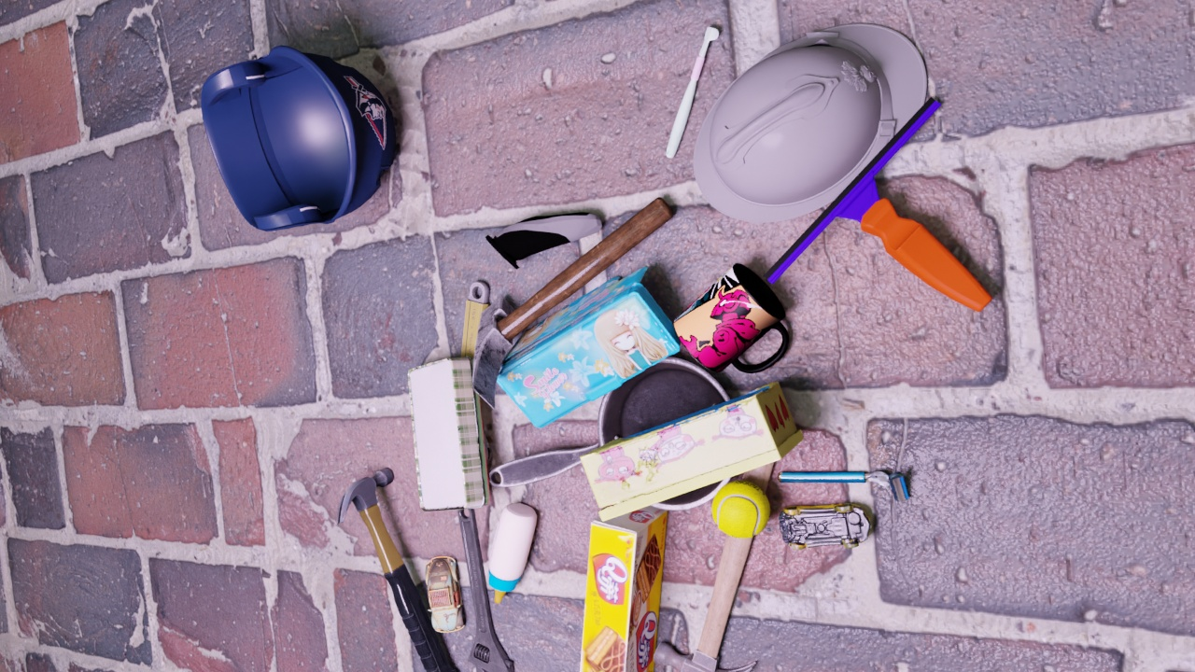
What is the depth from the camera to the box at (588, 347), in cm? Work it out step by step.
Edges: (506, 394), (661, 307)
True span across the line of sight ~ 22.2 cm
Span in pixels = sqrt((661 - 506)**2 + (394 - 307)**2) = 178 px
Focal length ~ 860 px
Distance = focal length * true span / span in pixels = 860 * 22.2 / 178 = 107.3 cm
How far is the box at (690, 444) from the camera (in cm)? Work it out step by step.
Edges: (590, 487), (792, 414)
True span across the line of sight ~ 23.9 cm
Span in pixels = sqrt((792 - 590)**2 + (487 - 414)**2) = 215 px
Distance = focal length * true span / span in pixels = 860 * 23.9 / 215 = 95.6 cm
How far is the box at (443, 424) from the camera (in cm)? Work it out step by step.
Edges: (440, 360), (454, 509)
True span across the line of sight ~ 20.5 cm
Span in pixels = sqrt((454 - 440)**2 + (509 - 360)**2) = 150 px
Distance = focal length * true span / span in pixels = 860 * 20.5 / 150 = 117.5 cm
